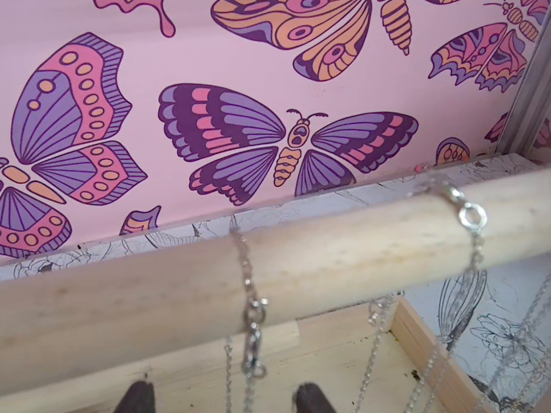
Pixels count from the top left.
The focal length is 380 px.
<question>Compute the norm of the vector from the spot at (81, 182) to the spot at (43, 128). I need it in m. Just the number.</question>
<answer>0.069</answer>
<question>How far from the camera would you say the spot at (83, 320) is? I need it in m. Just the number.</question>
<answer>0.058</answer>
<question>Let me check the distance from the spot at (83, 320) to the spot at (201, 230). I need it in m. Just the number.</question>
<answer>0.399</answer>
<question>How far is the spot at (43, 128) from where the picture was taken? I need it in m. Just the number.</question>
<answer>0.363</answer>
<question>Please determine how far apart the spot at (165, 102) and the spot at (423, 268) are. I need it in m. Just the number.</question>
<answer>0.377</answer>
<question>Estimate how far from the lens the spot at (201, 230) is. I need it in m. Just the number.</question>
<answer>0.452</answer>
